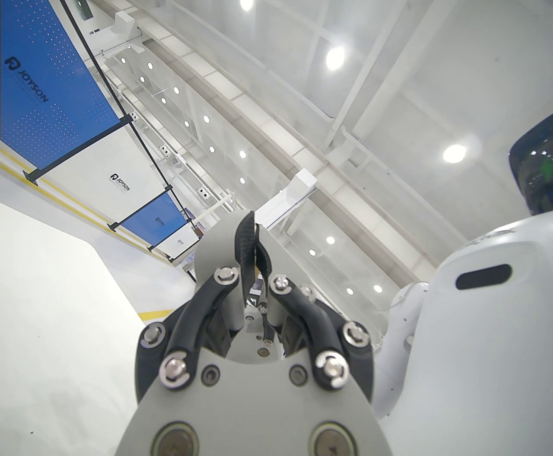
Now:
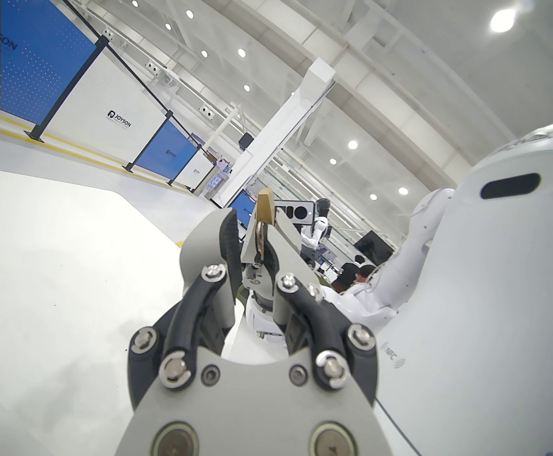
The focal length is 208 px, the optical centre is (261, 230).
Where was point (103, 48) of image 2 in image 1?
[126, 124]
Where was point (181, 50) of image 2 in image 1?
[193, 143]
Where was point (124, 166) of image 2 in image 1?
[109, 225]
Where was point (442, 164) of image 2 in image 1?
[411, 267]
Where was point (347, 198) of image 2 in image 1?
[325, 290]
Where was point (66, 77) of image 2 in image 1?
[83, 137]
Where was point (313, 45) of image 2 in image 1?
[300, 158]
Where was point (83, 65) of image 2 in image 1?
[103, 132]
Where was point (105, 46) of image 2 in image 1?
[128, 123]
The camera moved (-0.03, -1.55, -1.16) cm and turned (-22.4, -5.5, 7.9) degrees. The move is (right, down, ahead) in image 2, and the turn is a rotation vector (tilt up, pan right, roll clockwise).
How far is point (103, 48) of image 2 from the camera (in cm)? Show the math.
Match in image 1: (126, 124)
Lens distortion: too large to triangulate
Depth by eye ≈ 178.9 cm
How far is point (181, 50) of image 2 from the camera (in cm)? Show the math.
Match in image 1: (193, 143)
Lens distortion: too large to triangulate
Depth by eye ≈ 607.5 cm
